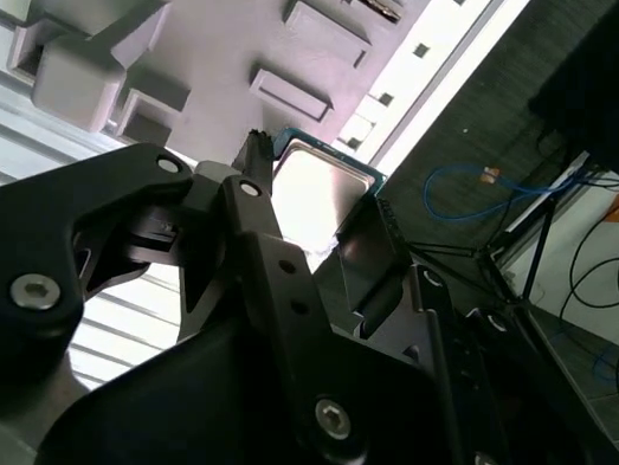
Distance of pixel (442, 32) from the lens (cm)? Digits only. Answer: 31.4
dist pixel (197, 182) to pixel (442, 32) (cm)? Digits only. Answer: 26.3
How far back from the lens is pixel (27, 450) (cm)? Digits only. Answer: 5.6
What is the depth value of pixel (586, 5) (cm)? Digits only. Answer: 110.7
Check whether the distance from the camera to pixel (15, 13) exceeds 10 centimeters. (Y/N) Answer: Y
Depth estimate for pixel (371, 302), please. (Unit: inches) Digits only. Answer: 5.3
